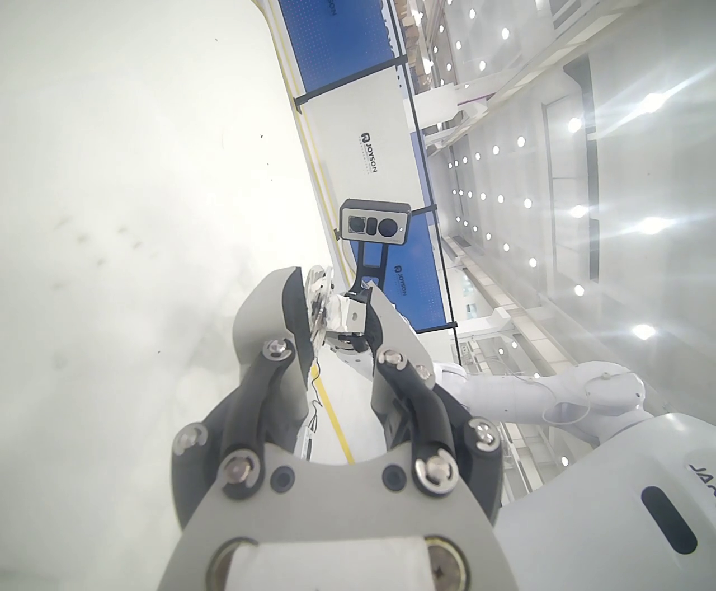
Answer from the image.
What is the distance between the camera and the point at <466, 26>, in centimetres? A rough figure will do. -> Its depth is about 462 centimetres.
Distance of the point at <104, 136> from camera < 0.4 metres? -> Yes
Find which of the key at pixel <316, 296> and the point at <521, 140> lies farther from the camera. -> The point at <521, 140> is the more distant one.
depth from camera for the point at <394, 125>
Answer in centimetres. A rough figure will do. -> Roughly 249 centimetres from the viewpoint.
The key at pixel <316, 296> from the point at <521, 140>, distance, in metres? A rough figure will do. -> Looks like 6.54 metres.
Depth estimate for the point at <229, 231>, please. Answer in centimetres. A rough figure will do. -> Maybe 31 centimetres.
